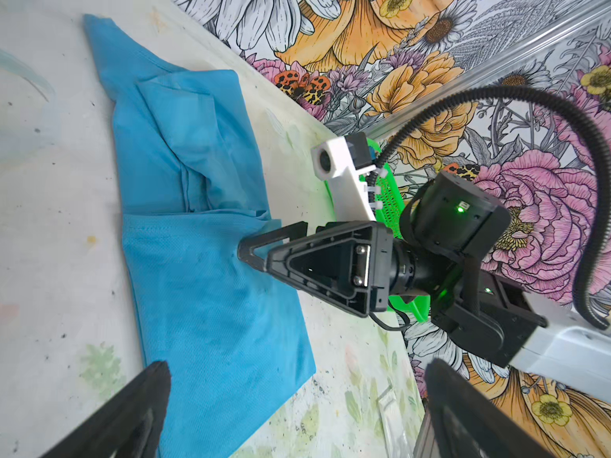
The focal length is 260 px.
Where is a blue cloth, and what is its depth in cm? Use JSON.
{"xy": [220, 319], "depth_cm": 23.3}
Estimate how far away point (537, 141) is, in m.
0.617
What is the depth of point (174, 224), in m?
0.221
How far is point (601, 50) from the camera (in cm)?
56.6
